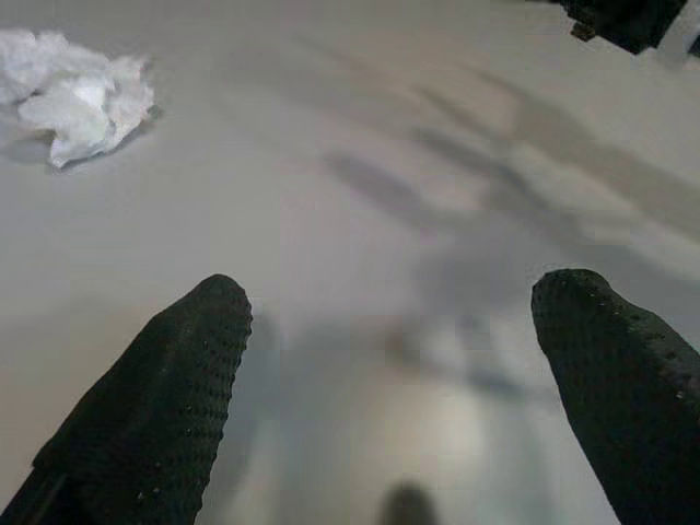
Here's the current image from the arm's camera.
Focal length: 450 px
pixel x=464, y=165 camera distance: 0.255m
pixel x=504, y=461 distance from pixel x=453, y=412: 0.020m
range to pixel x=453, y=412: 0.141m
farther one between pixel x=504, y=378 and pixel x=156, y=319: pixel x=504, y=378
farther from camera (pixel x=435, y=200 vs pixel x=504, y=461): pixel x=435, y=200
